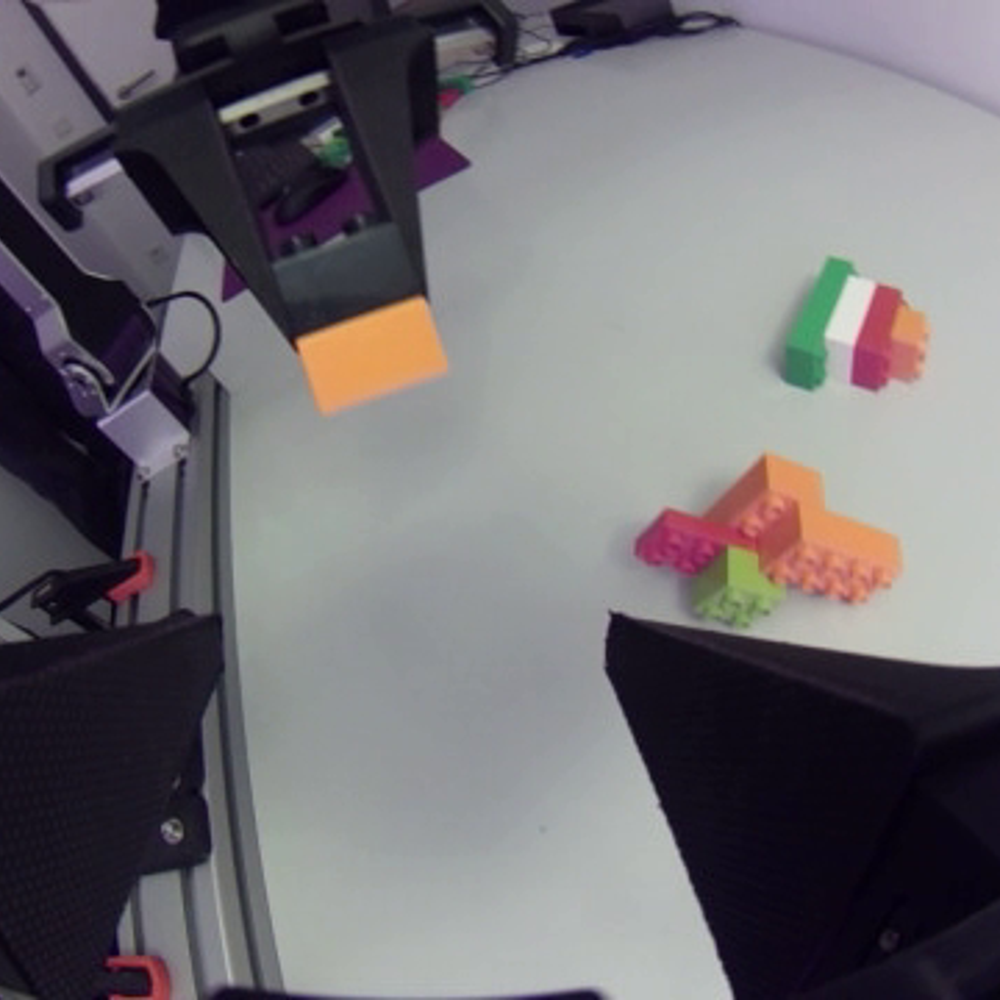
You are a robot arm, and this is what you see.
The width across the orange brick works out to 1.9 cm.
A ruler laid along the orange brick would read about 3.2 cm.
